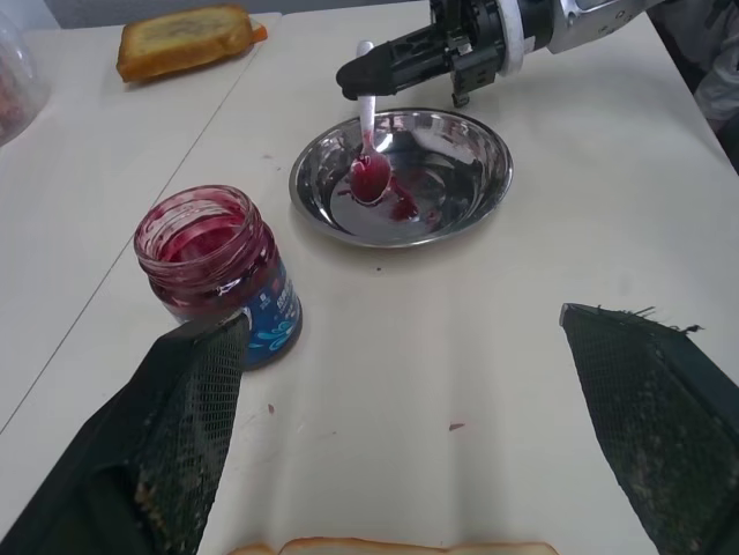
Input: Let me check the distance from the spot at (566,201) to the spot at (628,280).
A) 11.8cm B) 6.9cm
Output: B) 6.9cm
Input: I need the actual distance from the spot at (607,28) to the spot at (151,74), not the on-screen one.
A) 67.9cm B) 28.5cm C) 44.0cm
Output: C) 44.0cm
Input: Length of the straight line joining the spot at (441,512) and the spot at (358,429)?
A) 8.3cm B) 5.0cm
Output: B) 5.0cm
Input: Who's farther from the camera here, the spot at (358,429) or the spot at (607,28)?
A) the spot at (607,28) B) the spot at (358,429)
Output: A) the spot at (607,28)
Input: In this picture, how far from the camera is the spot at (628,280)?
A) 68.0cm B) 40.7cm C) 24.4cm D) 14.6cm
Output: C) 24.4cm
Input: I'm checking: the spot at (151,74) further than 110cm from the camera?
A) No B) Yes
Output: A) No
